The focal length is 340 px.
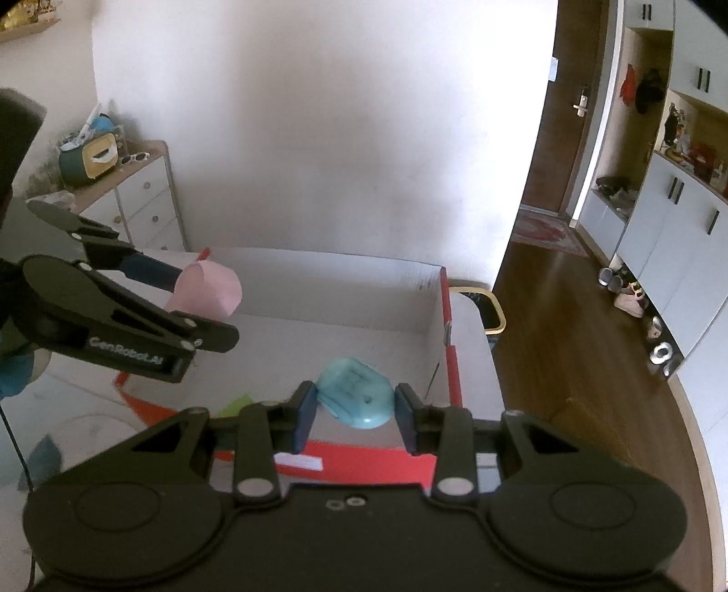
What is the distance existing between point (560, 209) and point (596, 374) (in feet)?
5.72

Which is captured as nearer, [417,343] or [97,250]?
[97,250]

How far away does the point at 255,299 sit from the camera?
0.42 metres

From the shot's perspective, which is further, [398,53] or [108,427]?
[398,53]

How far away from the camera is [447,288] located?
0.34m

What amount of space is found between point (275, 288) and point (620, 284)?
7.364 feet

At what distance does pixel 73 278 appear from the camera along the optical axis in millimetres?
101

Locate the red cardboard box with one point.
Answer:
(448,328)

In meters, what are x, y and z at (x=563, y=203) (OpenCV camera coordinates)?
(1.751, -0.917, 2.397)

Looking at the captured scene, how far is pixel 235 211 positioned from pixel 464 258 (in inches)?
34.47

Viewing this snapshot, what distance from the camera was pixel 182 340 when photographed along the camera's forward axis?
12.9cm

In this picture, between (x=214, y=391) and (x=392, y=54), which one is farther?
(x=392, y=54)

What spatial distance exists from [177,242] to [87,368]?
99.1 centimetres

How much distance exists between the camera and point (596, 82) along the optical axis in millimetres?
1621

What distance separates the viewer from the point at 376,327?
16.83 inches

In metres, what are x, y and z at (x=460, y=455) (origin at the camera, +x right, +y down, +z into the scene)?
(0.023, 0.032, 0.069)

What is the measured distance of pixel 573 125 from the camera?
1.94 metres

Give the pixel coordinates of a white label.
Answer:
(298, 461)

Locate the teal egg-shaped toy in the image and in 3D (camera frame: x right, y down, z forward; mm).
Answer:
(353, 393), at (-2, 34, 139)

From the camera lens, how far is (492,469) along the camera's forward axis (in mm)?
295

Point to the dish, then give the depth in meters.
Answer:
(209, 292), 0.186 meters
